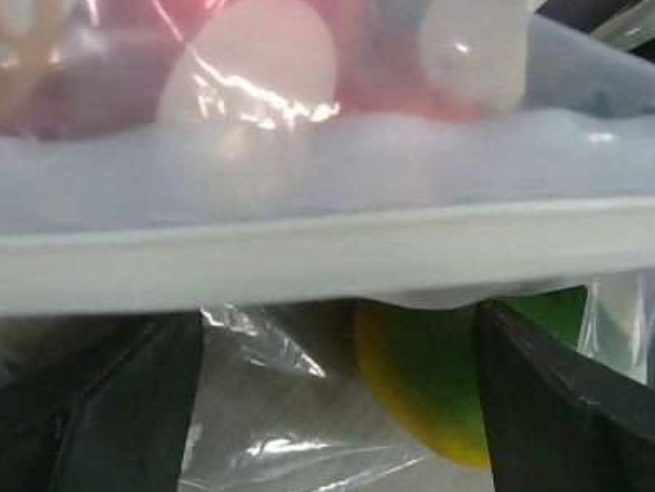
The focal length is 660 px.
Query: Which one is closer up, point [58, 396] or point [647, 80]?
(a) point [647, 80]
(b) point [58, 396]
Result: (b)
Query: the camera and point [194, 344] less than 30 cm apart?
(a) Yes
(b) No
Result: (a)
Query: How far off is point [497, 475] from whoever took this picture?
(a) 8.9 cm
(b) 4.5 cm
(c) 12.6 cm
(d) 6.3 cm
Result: (c)
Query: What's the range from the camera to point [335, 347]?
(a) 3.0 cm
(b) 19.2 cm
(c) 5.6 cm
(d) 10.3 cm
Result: (b)
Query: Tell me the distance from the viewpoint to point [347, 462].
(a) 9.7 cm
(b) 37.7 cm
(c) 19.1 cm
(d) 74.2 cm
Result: (c)
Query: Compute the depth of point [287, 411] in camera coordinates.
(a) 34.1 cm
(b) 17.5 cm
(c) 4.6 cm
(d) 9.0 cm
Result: (b)
